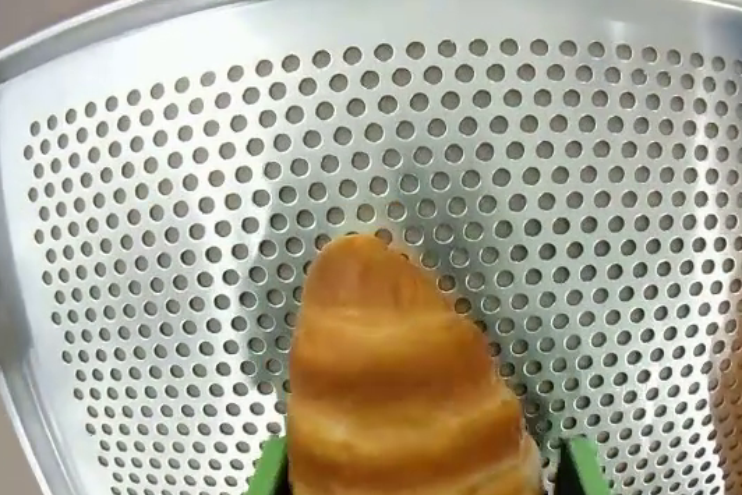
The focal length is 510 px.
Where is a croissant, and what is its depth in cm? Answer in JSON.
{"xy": [416, 469], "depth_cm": 10.8}
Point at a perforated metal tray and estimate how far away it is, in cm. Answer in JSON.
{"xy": [611, 151], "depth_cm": 12.8}
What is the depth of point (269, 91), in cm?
11.9
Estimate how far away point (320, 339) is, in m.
0.109
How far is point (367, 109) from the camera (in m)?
0.122
